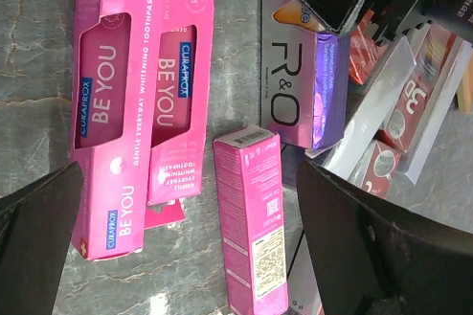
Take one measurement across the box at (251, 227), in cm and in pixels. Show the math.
Actual size ≈ 4.7 cm
Endpoints: (221, 229), (282, 226)
Size in the image = √((282 − 221)² + (229 − 226)²) = 61 px
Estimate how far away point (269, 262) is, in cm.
28.9
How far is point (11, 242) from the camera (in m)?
0.09
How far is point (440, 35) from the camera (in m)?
0.37
